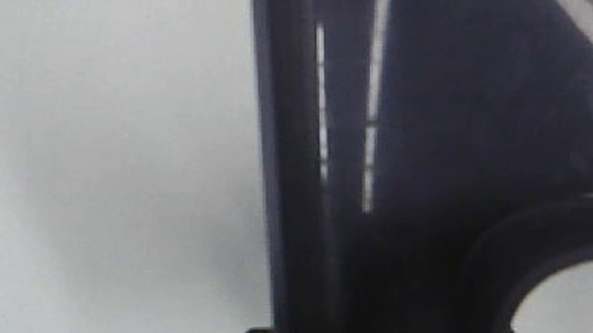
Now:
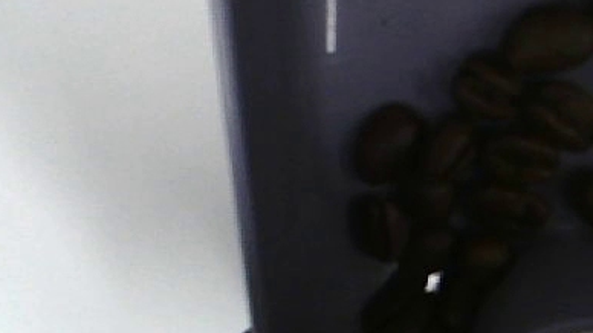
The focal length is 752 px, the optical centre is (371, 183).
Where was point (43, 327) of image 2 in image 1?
[6, 261]
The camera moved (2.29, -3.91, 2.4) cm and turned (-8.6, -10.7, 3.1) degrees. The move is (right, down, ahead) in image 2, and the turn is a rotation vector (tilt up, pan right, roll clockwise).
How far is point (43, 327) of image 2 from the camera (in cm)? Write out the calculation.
Same point in image 1: (6, 261)
Lens distortion: small
Corrected for the turn = (6, 261) rotated by (8.6, 10.7, -3.1) degrees = (170, 161)
Parallax in y = 161 − 327 = -166 px
Pixels from centre = 161 − 183 = -22 px
Depth = (focal length × move down − pixels from centre × move ahead) ÷ parallax = (752 × (-3.91) − (-22) × 2.4) ÷ (-166) = (-2940.32 − (-52.8)) ÷ (-166) = -2887.52 ÷ (-166) = 17.4 cm
